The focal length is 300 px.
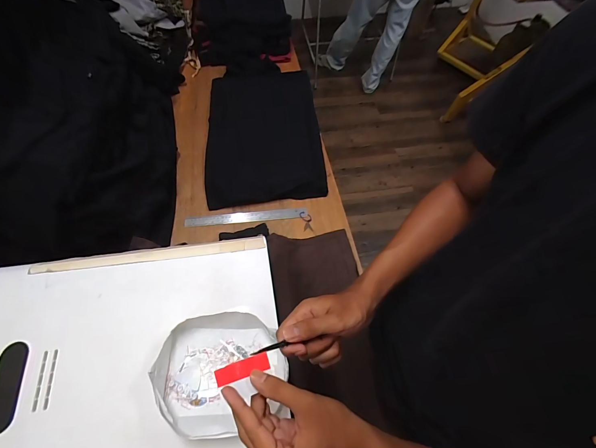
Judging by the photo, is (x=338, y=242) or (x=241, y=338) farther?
(x=338, y=242)

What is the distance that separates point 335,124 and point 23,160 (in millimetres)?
1774

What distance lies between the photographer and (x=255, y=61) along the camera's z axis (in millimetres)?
1053

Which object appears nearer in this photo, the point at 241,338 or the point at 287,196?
the point at 241,338

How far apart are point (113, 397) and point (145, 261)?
215 millimetres

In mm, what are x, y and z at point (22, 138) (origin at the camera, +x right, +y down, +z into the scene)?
(-479, -149, 486)

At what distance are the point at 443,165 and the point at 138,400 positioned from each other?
1.963 metres

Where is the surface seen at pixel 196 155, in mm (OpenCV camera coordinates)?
(-305, -207, 871)

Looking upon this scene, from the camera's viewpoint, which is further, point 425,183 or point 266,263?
point 425,183

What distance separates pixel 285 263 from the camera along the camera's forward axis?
0.690 meters

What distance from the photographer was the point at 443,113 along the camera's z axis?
2141 millimetres

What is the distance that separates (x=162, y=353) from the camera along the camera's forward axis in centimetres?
44.4

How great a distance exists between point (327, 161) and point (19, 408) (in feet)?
2.765

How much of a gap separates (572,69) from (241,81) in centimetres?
93.9

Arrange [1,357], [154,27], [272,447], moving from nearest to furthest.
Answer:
[272,447] → [1,357] → [154,27]

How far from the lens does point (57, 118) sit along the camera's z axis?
527 millimetres

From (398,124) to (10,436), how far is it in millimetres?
2227

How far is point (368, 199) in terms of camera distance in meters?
1.774

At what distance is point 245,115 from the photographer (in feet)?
3.213

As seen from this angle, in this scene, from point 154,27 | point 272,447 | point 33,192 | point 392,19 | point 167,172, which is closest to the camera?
point 272,447

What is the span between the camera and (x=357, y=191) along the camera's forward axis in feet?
5.874

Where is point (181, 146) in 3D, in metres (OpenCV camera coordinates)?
(-0.354, -0.236, 0.878)

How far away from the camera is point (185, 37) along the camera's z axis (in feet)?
3.367
